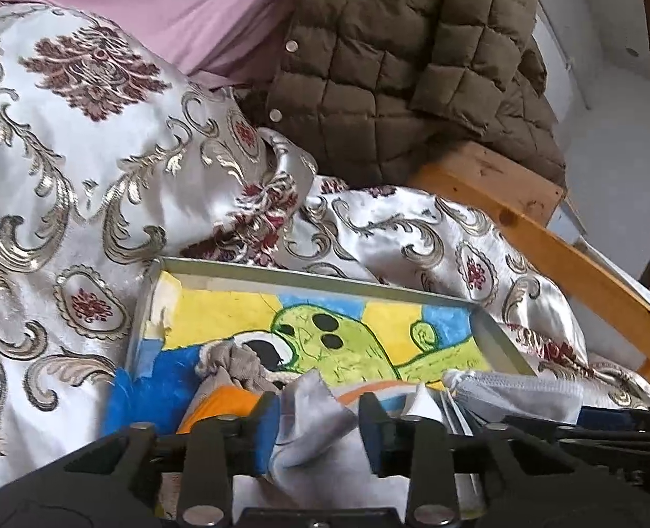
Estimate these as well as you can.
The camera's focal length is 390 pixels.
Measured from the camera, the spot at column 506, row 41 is 51.3 centimetres away.
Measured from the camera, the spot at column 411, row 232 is 49.6 centimetres away.
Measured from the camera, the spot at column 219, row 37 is 72.0 centimetres away.
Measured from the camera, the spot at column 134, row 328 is 24.8 centimetres away.
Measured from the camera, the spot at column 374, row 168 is 61.8 centimetres away.
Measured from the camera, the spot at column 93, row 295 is 27.4 centimetres away.
